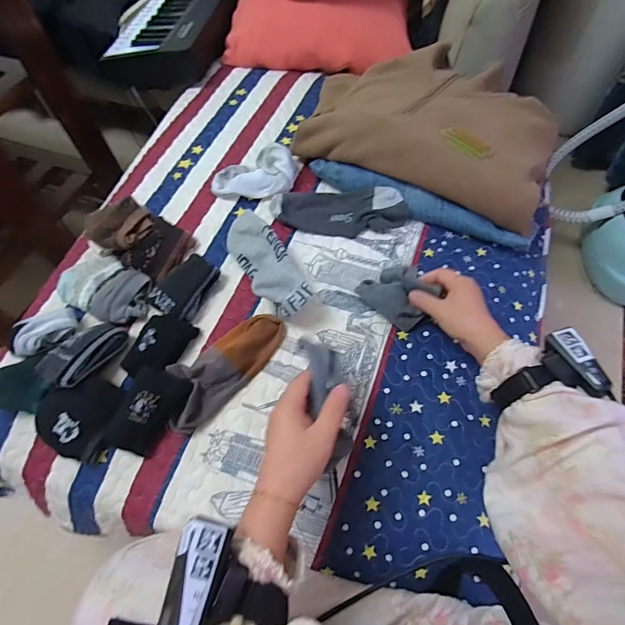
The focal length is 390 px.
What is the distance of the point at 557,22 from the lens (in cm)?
115.0

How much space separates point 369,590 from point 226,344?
31.7cm

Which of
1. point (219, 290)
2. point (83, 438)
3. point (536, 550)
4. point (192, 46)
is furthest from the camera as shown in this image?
point (192, 46)

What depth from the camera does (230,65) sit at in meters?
0.85

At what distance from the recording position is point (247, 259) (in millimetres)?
566

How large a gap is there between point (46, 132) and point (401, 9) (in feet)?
4.28

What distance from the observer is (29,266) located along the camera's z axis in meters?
0.89

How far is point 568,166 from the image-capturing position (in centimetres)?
129.8

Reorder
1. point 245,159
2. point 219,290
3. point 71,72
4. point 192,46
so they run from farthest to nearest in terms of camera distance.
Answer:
point 71,72
point 192,46
point 245,159
point 219,290

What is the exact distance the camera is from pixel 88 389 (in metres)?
0.46

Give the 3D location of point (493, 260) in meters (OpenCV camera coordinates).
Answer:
(0.271, -0.078, 0.579)

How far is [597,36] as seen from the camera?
1.06 meters

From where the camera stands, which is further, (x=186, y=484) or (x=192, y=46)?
(x=192, y=46)

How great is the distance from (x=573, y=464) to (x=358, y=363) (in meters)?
0.25

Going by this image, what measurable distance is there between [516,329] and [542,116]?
324 millimetres

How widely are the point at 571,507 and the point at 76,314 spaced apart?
60.4cm

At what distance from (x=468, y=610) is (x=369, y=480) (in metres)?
0.15

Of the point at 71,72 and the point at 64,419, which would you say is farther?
the point at 71,72

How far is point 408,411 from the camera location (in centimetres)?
47.5

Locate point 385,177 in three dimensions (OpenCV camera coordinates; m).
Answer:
(0.112, -0.206, 0.591)

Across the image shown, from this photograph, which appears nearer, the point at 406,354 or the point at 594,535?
the point at 594,535

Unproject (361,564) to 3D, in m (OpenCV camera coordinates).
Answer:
(0.054, 0.276, 0.424)

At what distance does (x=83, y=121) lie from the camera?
92.7 cm
